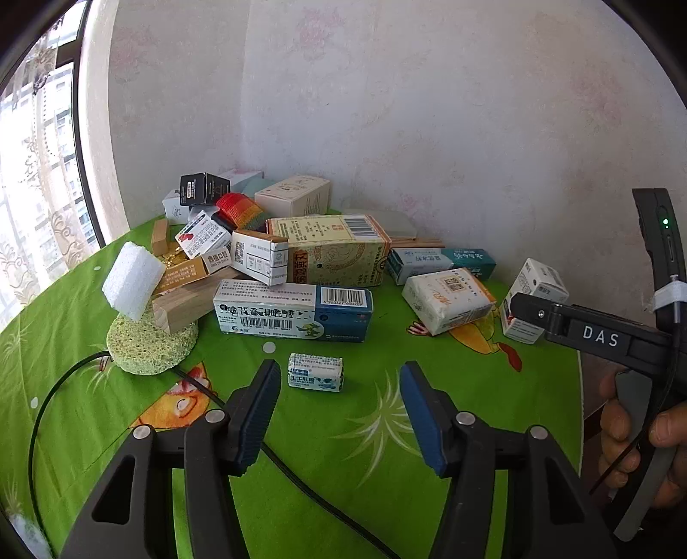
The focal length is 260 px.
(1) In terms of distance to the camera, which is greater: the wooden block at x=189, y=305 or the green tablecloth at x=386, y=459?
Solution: The wooden block
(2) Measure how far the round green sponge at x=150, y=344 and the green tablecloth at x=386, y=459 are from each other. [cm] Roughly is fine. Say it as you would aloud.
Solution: Seventeen centimetres
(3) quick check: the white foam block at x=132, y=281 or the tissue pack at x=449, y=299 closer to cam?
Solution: The white foam block
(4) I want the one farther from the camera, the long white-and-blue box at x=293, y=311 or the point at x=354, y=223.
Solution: The point at x=354, y=223
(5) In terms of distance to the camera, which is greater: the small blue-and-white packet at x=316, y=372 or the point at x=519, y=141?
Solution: The point at x=519, y=141
